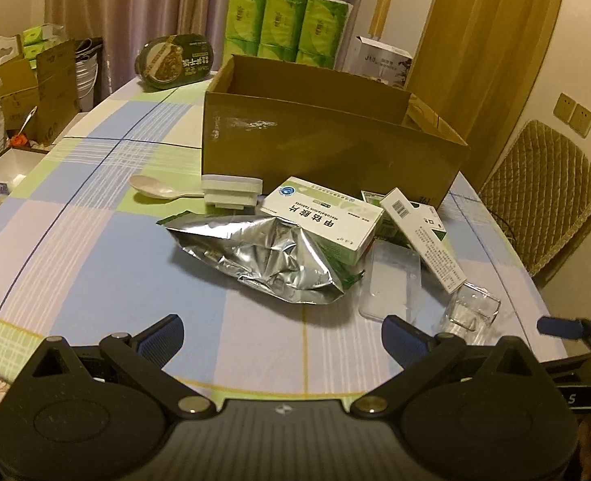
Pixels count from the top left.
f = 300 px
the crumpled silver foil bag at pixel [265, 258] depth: 25.9 centimetres
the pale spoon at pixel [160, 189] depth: 33.4 centimetres
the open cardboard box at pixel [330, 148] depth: 33.4 centimetres
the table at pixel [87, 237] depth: 26.5 centimetres
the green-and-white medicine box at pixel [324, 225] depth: 29.7 centimetres
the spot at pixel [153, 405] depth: 5.4 centimetres
